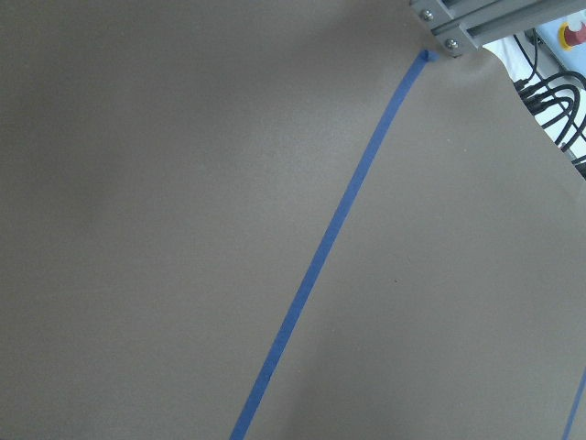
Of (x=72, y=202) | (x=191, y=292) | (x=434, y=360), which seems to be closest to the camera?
(x=72, y=202)

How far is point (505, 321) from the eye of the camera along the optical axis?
1.361 feet

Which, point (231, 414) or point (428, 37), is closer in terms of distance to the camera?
point (231, 414)

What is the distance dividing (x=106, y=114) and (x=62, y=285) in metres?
0.10

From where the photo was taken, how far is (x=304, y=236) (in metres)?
0.30

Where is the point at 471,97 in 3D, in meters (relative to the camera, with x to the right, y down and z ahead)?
(0.157, -0.109, 0.374)

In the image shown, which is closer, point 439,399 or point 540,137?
point 439,399

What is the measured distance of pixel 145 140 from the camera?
9.55 inches

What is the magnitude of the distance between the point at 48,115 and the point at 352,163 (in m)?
0.20

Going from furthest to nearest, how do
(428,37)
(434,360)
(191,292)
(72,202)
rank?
(434,360) > (428,37) > (191,292) > (72,202)

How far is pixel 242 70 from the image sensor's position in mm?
269

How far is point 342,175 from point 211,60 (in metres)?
0.12

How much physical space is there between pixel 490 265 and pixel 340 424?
0.666ft

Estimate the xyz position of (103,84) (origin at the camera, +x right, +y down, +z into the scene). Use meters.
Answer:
(-0.103, -0.074, 0.231)

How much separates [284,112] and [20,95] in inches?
5.91

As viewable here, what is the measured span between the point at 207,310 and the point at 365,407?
15.7 centimetres

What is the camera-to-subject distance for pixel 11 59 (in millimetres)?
210

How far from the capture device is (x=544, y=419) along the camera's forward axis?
45.6cm

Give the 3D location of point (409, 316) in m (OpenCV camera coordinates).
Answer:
(0.096, 0.078, 0.351)

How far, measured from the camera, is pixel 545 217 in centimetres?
43.9

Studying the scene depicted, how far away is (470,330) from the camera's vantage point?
0.39 metres

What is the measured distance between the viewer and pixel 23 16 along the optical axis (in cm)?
21.1

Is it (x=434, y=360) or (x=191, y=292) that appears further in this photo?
(x=434, y=360)
